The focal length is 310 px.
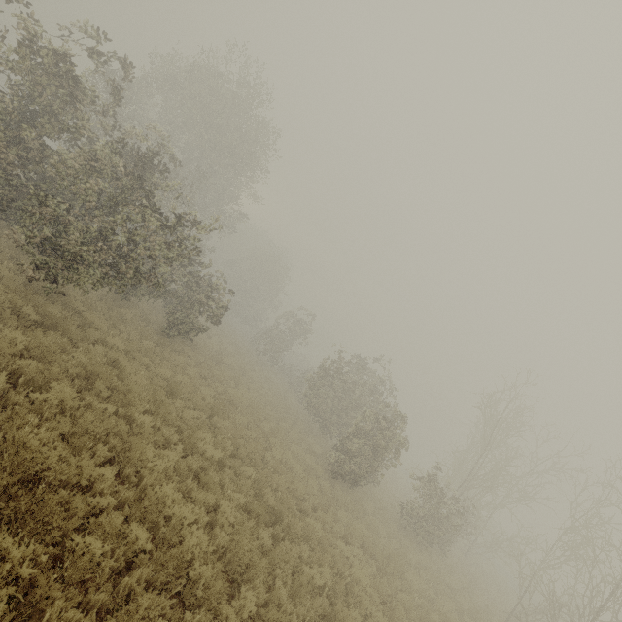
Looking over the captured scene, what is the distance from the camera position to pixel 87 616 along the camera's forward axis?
3840 millimetres

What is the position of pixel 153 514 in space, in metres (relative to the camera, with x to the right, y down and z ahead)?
(-2.93, 3.77, 5.76)

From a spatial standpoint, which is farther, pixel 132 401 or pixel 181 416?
pixel 181 416

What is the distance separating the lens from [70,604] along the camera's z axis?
3.90 m

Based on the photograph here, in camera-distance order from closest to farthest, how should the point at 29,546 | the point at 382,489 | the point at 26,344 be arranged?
the point at 29,546 → the point at 26,344 → the point at 382,489

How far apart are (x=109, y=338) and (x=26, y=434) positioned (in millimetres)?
5498

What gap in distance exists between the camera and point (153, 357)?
479 inches

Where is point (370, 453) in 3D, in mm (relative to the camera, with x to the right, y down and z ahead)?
(2902, 6914, 15102)

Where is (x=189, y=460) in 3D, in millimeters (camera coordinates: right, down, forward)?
(-3131, 3830, 7984)

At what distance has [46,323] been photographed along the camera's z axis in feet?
27.9

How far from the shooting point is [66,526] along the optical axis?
14.8ft

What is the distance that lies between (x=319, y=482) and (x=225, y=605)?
969 centimetres

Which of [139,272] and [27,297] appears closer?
[27,297]

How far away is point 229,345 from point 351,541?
18929mm

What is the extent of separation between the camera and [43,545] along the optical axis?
3949mm

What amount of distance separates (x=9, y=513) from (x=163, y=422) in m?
4.68

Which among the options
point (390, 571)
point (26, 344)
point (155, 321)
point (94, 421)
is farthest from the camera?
point (155, 321)

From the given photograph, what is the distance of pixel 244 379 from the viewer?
20.0 meters

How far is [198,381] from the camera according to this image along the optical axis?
1387cm

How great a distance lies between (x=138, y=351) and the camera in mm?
12148

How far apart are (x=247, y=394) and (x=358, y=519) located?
7690 millimetres

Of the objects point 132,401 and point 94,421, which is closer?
point 94,421
